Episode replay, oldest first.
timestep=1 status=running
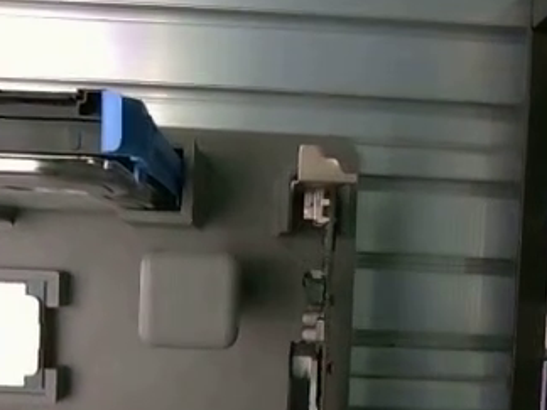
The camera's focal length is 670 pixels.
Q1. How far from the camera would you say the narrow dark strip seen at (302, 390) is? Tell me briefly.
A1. Approximately 10.0 inches.

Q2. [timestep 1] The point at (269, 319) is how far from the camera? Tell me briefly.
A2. Maybe 13.1 inches.

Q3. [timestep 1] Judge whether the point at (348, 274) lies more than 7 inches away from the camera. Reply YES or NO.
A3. YES

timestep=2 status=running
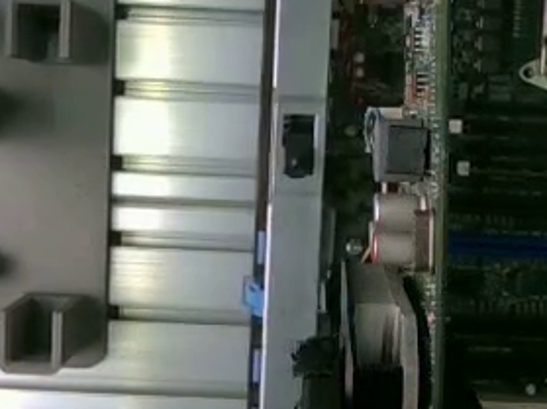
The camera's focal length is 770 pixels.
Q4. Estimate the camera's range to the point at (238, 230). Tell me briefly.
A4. Maybe 16.3 inches.

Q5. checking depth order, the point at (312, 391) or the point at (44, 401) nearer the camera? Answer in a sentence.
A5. The point at (312, 391) is nearer the lens.

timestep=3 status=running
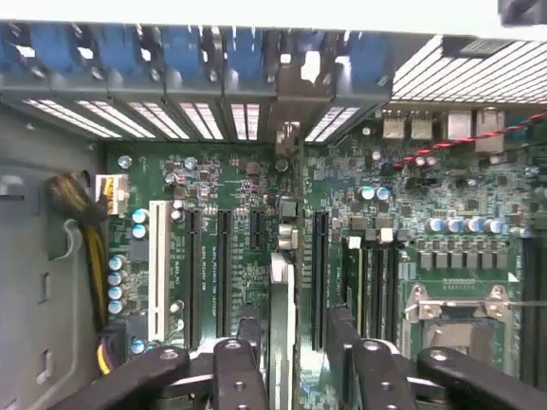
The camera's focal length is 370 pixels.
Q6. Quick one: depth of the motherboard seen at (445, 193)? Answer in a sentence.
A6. I'd say 9.8 inches.

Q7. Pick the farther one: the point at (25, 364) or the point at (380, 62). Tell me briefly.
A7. The point at (25, 364), I'd say.

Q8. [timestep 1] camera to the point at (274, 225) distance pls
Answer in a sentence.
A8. I'd say 13.2 inches.

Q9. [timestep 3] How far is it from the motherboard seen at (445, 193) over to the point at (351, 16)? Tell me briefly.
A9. ~7.4 inches

